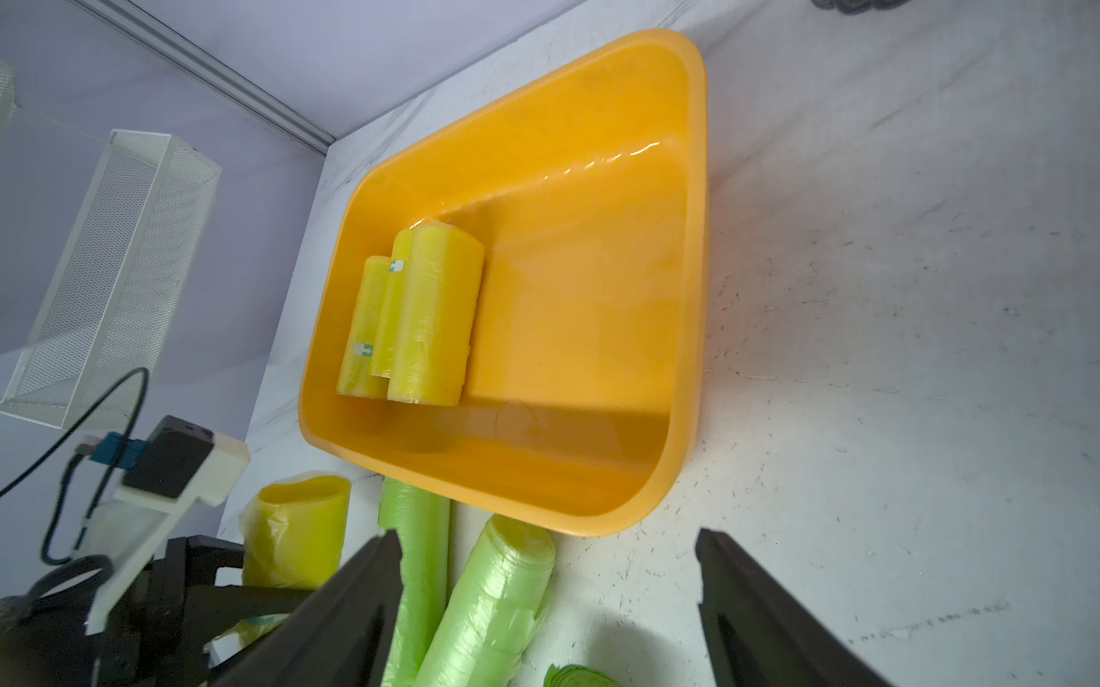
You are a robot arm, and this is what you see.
Input: In this picture, how far from the camera is the yellow roll at pixel [448, 253]? A rough figure will do. Don't use digits.
Output: thirty-one centimetres
Input: Before I go further, how long is the yellow roll at pixel [448, 253]? A rough figure will do. Don't use digits.
Output: thirteen centimetres
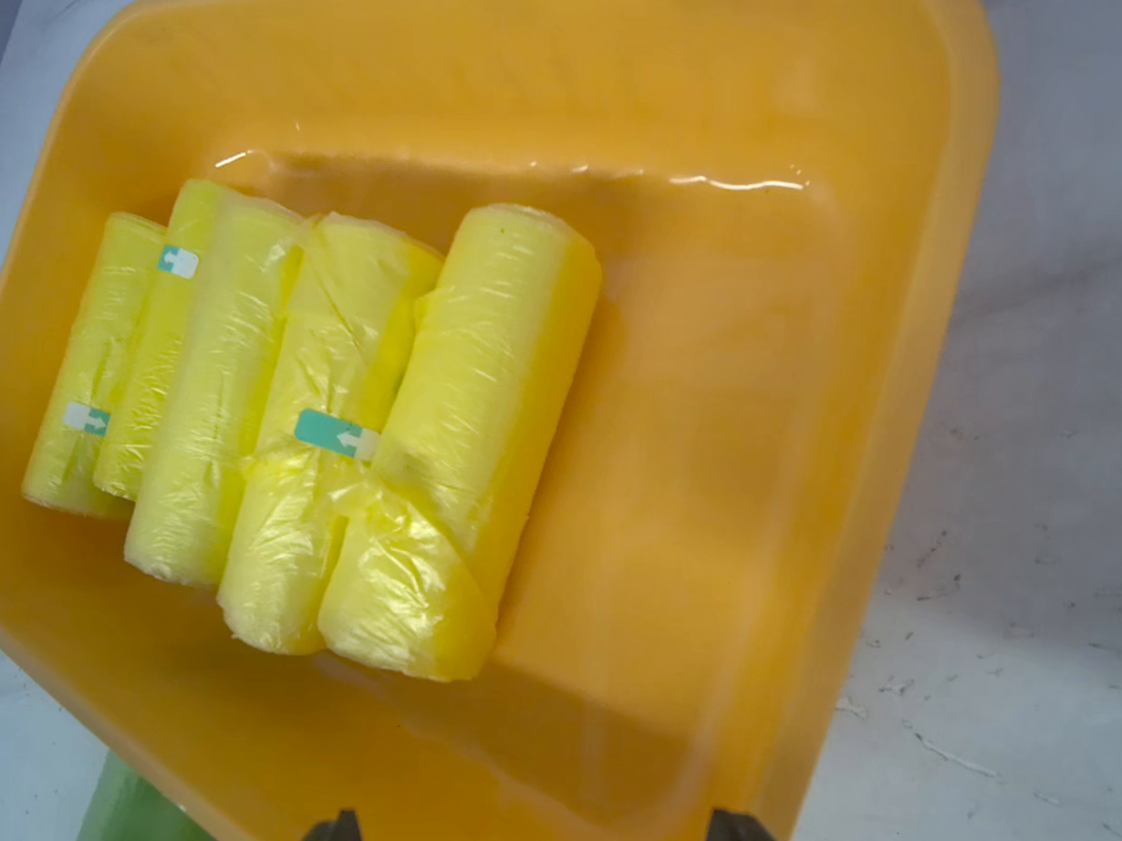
Input: In this picture, how far from the camera is the sticker at pixel [327, 432]? A rough figure will do. Don't use digits.
Output: twenty centimetres
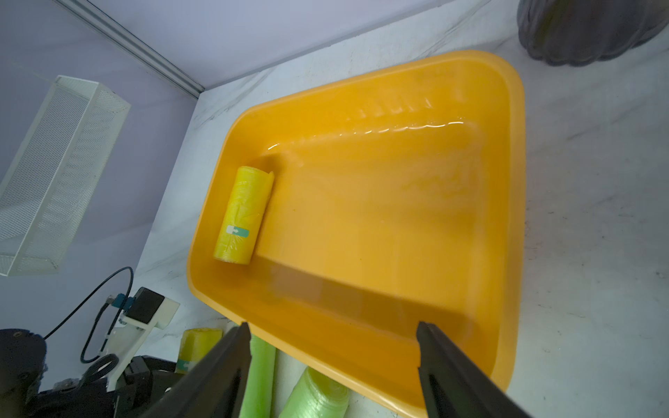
Input: In this picture, how far from the camera is the yellow roll at pixel [249, 196]? A rough figure will do. Don't use digits.
Output: thirty-four centimetres
